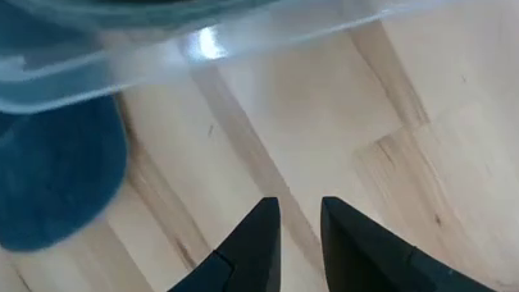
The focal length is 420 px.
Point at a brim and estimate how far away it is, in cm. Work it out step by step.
Position in the image: (36, 183)
Edges: (16, 121), (65, 237)
Apparent span = sqrt((65 - 16)^2 + (237 - 121)^2) = 126 px
True span ≈ 8.8 cm
Distance from the camera = focal length * true span / apparent span = 420 * 8.8 / 126 = 29.3 cm
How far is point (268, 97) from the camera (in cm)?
27.1
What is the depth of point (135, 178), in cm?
29.7
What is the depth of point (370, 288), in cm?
7.2
